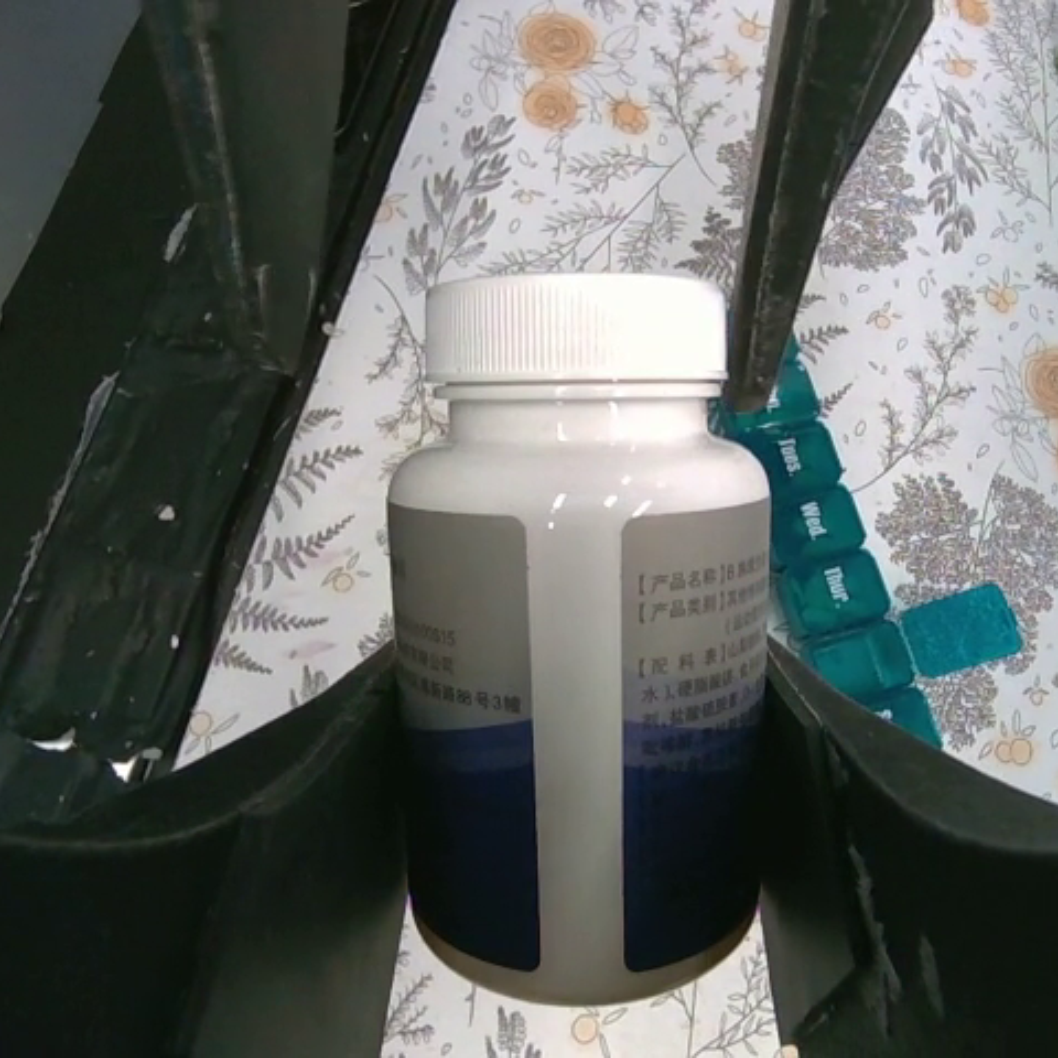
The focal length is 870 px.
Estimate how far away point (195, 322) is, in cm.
36.8
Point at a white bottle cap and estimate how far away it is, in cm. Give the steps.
Pixel: (508, 329)
Edge pixels: (426, 329), (725, 326)
Size in pixels = sqrt((725 - 426)**2 + (329 - 326)**2) = 299 px
True size ~ 3.6 cm
Depth = focal length * true size / size in pixels = 870 * 3.6 / 299 = 10.5 cm
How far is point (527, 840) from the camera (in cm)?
10.1
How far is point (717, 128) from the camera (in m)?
0.43
